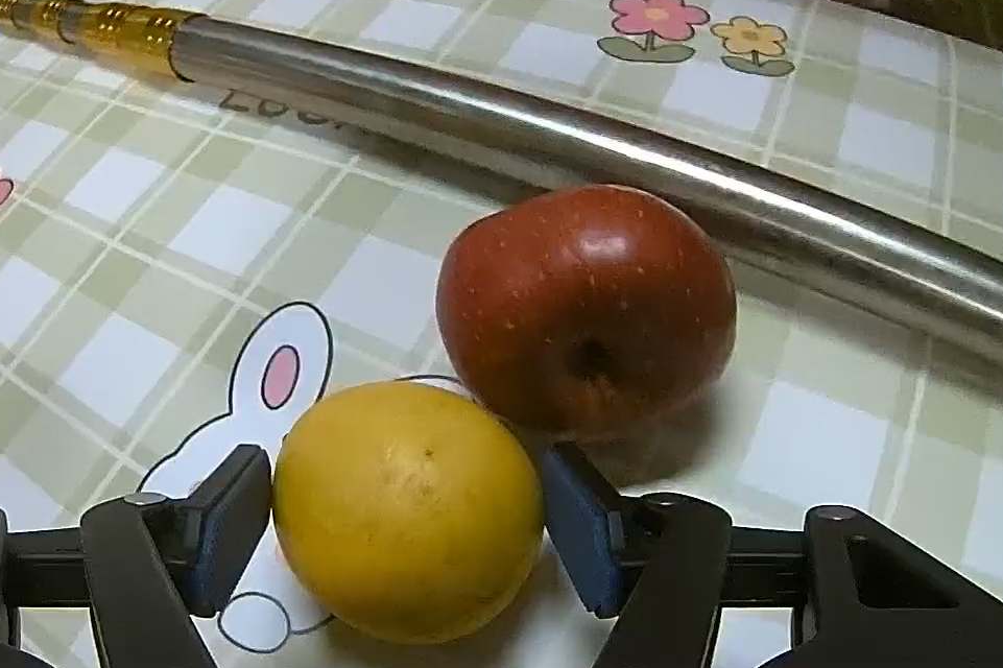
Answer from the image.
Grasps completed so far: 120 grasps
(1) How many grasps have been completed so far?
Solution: 120 grasps have been completed so far.
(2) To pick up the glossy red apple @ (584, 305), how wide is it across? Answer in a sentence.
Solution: Edge to edge, the glossy red apple @ (584, 305) spans 2.6 inches.
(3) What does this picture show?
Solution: A black gripper is around a round yellow fruit, with a red apple and a shiny metal pole behind it on a patterned surface.
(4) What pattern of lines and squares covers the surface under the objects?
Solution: It has a green and white checked pattern.
